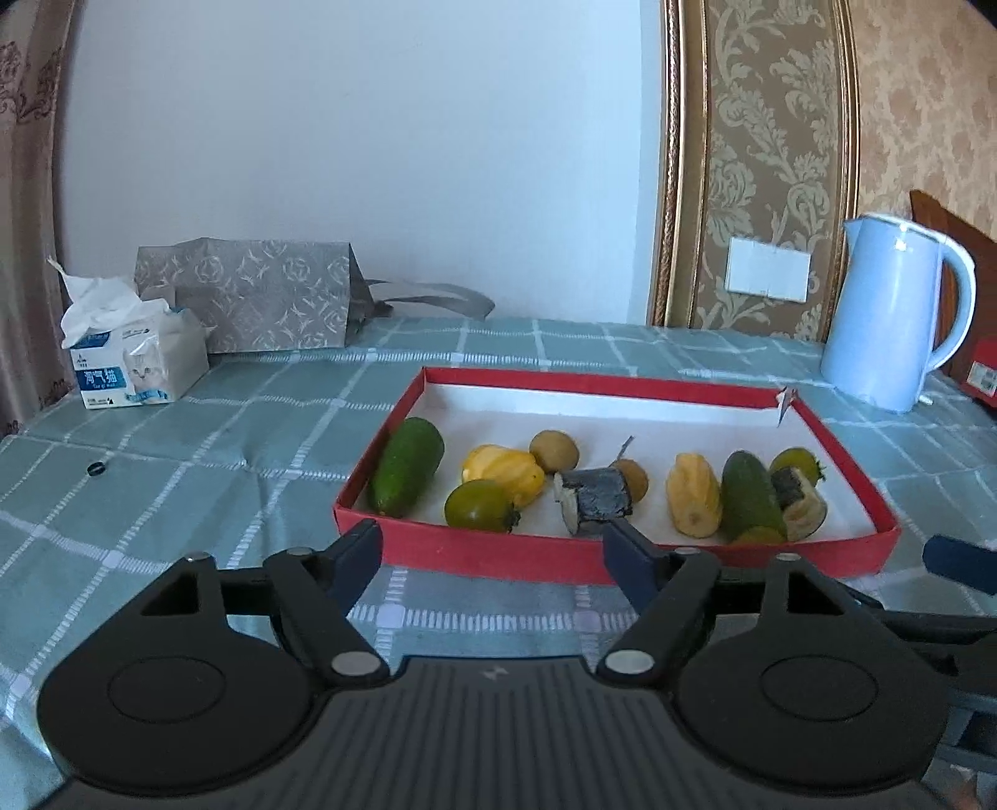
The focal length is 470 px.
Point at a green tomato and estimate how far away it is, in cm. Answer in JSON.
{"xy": [479, 505], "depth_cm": 22.0}
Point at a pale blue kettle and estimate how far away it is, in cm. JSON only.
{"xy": [880, 358], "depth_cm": 41.3}
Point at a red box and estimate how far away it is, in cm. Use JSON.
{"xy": [417, 544], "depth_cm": 20.7}
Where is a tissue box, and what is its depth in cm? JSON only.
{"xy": [147, 361], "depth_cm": 34.2}
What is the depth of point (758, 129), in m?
0.557
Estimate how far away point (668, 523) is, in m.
0.254
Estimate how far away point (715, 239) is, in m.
0.641
